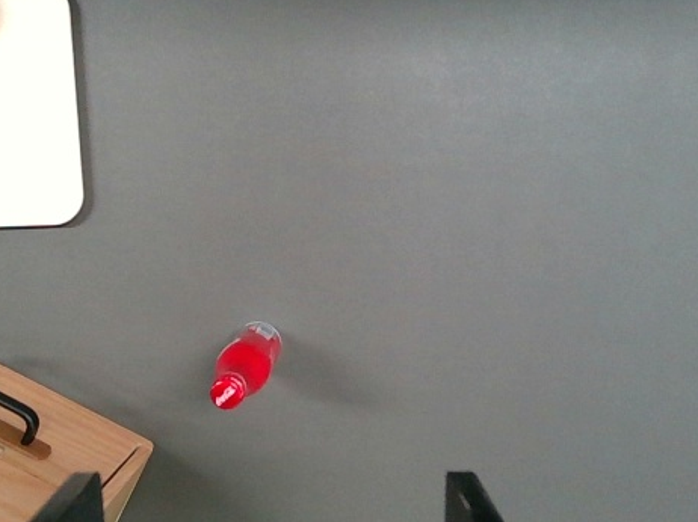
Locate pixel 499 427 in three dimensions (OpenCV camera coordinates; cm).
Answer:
(16.9, 18.9, 66.3)

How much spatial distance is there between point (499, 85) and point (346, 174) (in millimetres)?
186

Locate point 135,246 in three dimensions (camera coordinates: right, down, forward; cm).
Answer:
(-23.9, -1.6, 63.5)

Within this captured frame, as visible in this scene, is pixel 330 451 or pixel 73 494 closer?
pixel 73 494

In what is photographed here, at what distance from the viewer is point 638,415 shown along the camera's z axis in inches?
26.27

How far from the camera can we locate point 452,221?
0.65m

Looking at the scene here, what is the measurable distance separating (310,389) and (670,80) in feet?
1.67

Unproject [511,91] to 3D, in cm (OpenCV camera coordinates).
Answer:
(17.1, -18.0, 63.8)

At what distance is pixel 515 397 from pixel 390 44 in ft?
1.35

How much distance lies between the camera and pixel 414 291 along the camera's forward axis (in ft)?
2.13

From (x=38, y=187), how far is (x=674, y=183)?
695 millimetres

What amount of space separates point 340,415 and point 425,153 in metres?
0.31

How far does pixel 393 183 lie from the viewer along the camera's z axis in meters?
0.64

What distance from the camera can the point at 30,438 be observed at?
1.693 feet

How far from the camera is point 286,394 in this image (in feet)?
2.14

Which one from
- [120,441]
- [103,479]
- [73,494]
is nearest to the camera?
[73,494]

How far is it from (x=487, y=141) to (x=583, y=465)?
38.1 cm

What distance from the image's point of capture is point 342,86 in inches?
24.88

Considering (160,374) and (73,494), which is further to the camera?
(160,374)

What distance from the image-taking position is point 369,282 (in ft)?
2.12

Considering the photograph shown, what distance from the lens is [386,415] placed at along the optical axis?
0.66 m

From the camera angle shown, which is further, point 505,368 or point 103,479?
point 505,368

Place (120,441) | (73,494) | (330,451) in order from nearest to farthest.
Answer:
(73,494) → (120,441) → (330,451)
